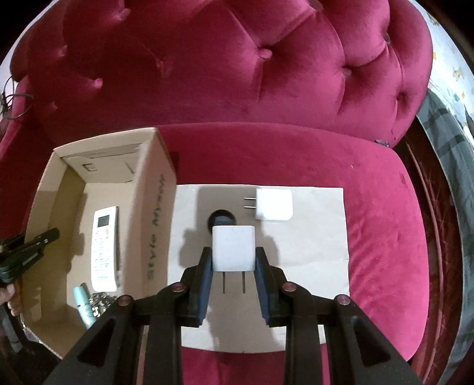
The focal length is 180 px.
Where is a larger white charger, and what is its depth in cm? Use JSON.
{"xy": [274, 204], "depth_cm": 24.0}
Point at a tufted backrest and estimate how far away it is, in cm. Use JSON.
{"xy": [237, 59], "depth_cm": 24.6}
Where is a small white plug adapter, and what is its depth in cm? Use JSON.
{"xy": [233, 247], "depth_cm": 11.3}
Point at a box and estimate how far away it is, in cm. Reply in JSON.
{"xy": [154, 207], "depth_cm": 19.2}
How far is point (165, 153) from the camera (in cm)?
22.1
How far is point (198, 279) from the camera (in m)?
0.084
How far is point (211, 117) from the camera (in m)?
0.349
